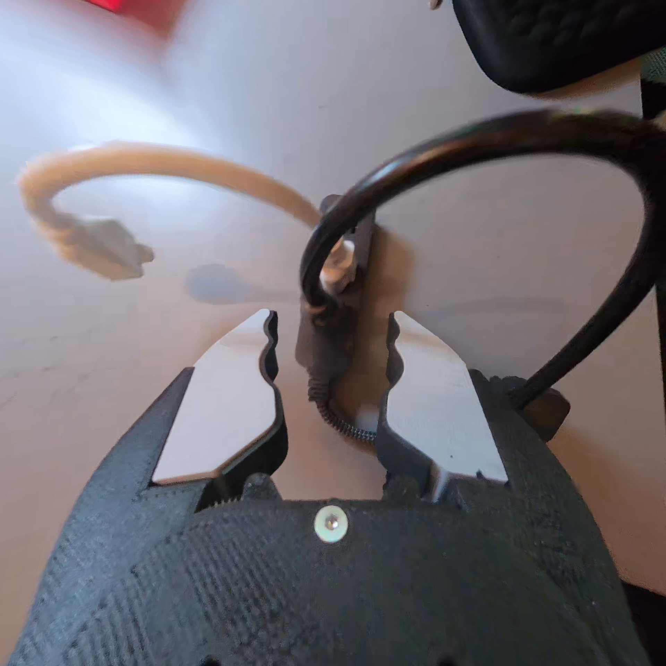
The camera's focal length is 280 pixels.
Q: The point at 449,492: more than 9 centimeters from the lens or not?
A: No
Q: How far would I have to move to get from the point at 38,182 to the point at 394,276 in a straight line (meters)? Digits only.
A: 0.183
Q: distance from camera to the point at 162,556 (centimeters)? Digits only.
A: 4.5
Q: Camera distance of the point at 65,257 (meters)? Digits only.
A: 0.125
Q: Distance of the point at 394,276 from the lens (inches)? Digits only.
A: 8.2
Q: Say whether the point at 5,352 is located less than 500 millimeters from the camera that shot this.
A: Yes
